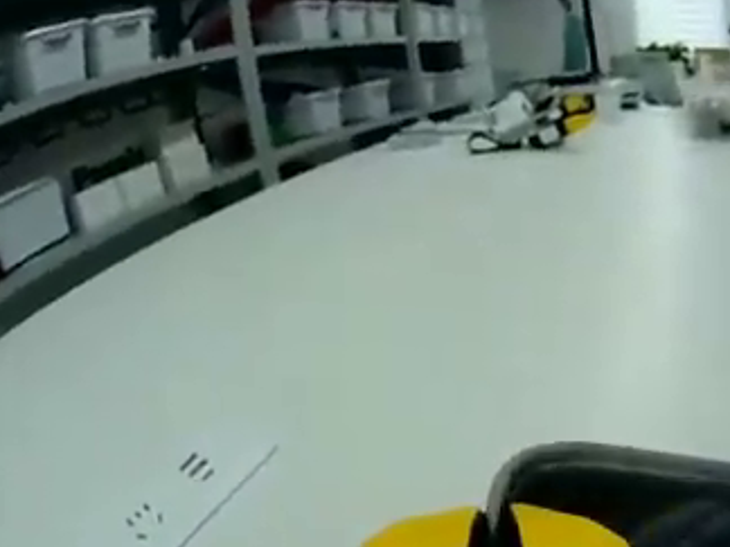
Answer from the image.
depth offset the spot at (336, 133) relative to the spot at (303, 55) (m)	-0.41
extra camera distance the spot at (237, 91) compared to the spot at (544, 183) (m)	2.24
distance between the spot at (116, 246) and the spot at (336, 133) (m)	1.37
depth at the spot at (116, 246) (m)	2.23
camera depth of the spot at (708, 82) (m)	0.68
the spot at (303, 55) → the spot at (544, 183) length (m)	2.97
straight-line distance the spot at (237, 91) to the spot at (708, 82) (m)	2.69
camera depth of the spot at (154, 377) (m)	0.33
